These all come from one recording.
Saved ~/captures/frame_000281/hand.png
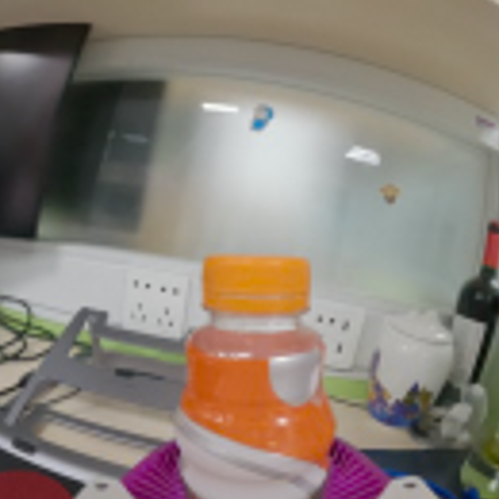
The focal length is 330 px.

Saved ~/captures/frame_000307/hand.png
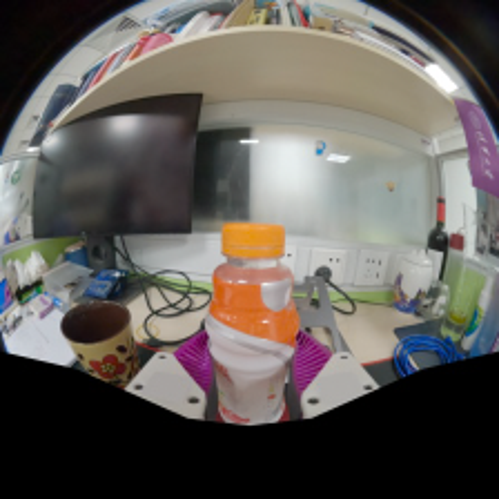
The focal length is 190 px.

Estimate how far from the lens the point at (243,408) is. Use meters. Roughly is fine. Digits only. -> 0.11
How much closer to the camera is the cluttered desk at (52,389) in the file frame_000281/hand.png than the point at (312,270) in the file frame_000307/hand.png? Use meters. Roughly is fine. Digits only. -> 0.10
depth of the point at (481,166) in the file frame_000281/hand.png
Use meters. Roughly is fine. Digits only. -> 0.41
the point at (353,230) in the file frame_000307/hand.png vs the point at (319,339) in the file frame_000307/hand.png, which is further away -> point at (353,230) in the file frame_000307/hand.png
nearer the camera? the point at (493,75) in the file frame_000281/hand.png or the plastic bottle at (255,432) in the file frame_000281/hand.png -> plastic bottle at (255,432) in the file frame_000281/hand.png
